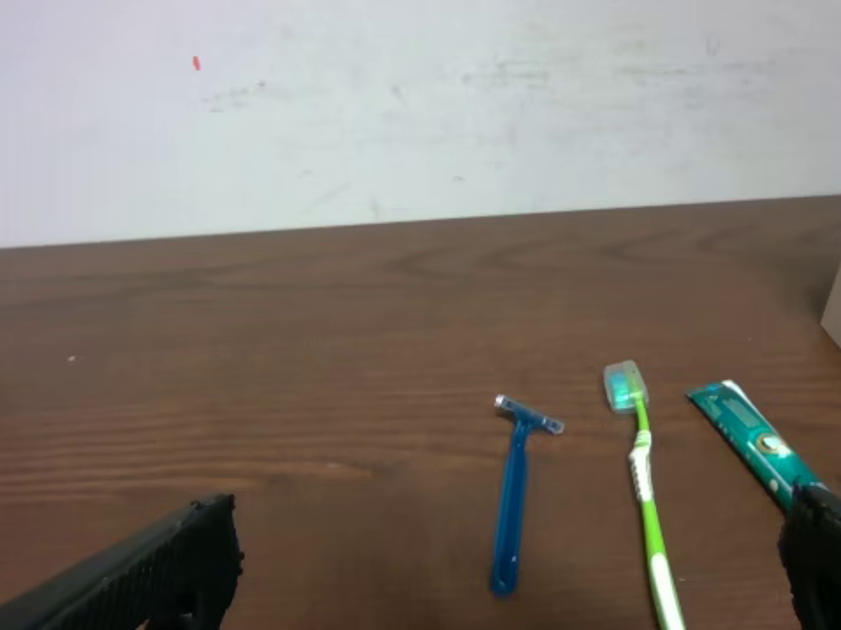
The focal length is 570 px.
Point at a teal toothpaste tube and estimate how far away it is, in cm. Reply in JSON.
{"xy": [778, 467], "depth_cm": 29.7}
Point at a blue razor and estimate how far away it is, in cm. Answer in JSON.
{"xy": [532, 421], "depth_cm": 34.9}
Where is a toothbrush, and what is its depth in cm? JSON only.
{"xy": [625, 388], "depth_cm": 35.9}
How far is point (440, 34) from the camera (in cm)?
51.3
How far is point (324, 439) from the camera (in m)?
0.35
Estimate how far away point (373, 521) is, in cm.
29.6
